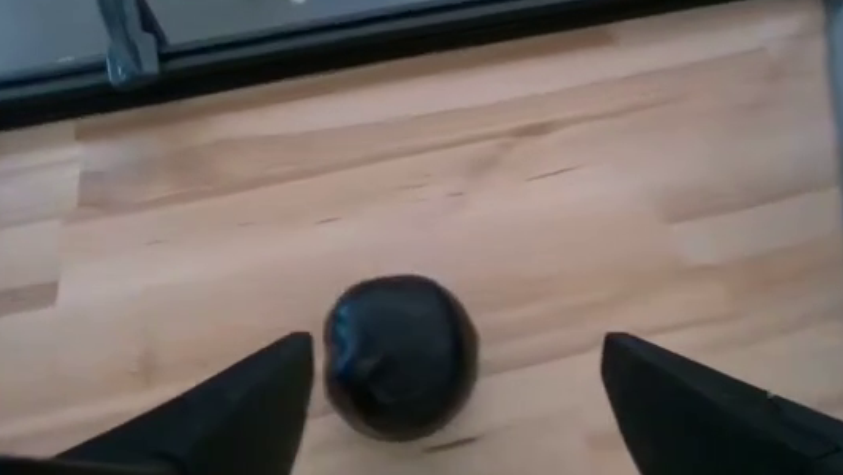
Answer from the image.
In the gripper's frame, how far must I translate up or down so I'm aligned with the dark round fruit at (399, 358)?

0.027 m down.

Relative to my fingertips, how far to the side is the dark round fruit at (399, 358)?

0.015 m left.

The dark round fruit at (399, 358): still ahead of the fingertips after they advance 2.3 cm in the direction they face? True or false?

True.

